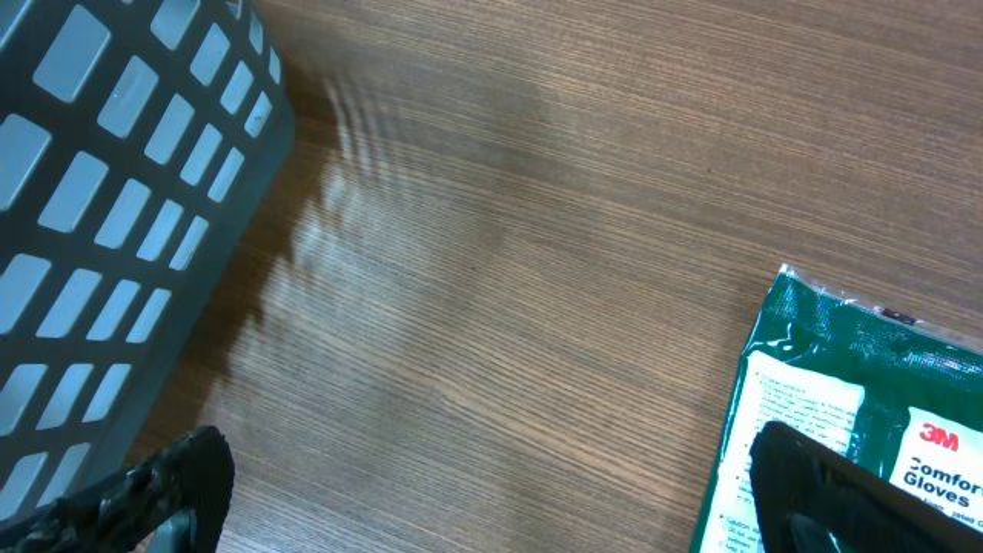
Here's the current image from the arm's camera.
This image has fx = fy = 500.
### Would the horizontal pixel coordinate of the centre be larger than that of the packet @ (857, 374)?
No.

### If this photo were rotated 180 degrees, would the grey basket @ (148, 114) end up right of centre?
Yes.

